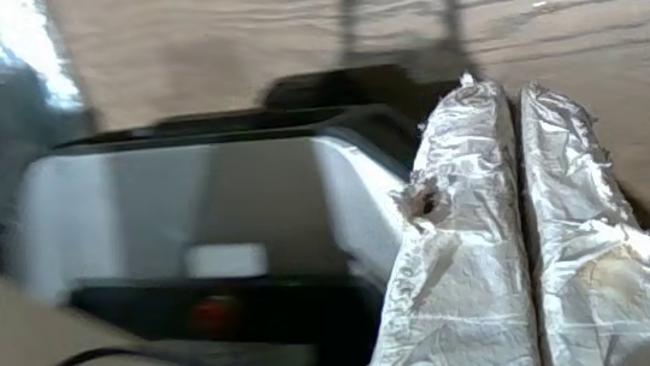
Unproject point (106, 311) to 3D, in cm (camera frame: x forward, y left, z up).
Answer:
(59.6, 15.6, -9.2)

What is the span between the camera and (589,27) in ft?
2.008

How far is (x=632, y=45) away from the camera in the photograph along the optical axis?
0.601m

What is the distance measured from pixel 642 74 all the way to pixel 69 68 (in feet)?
1.942

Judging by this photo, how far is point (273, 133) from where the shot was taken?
0.481 m

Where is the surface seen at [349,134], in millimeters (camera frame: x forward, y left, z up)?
(463, -16, 29)

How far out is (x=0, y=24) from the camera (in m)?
0.849

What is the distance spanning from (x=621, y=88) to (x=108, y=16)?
0.517 metres

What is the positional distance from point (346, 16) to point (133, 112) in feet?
0.900

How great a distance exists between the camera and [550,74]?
0.635m

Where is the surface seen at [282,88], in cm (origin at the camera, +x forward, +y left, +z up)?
(76.0, 3.9, 9.2)

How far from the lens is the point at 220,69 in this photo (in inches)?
30.95

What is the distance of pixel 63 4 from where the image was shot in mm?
848

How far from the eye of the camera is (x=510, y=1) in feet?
2.081

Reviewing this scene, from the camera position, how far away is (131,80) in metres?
0.840
